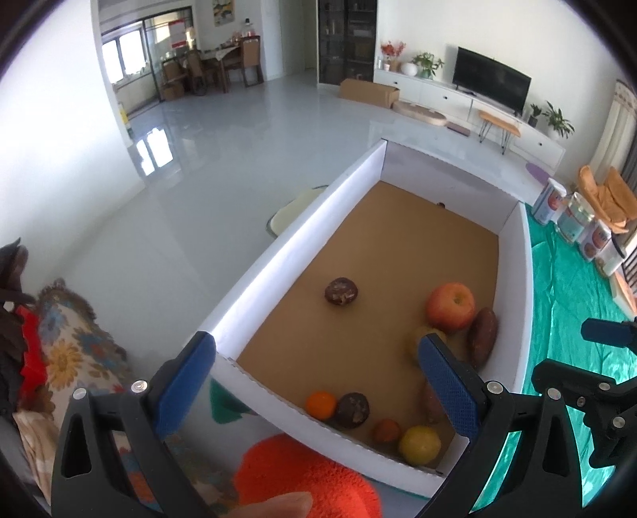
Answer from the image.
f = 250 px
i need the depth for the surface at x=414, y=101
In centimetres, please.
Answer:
The camera is separated from the surface at x=414, y=101 by 218.5 centimetres.
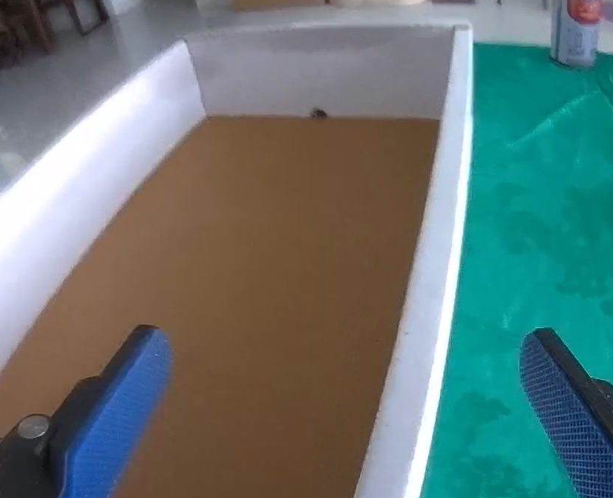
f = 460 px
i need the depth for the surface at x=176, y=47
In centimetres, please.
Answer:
The camera is separated from the surface at x=176, y=47 by 43.6 centimetres.
